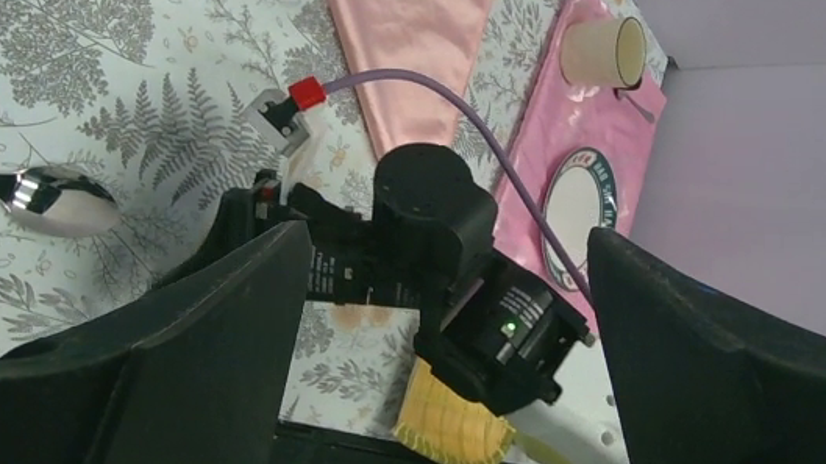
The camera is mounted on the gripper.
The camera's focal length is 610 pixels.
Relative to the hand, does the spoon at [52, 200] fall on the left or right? Relative to the gripper, the spoon at [52, 200] is on the left.
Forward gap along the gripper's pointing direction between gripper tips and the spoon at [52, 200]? Only counting the approach direction, the spoon at [52, 200] is forward of the fingertip plane by 13.4 cm.
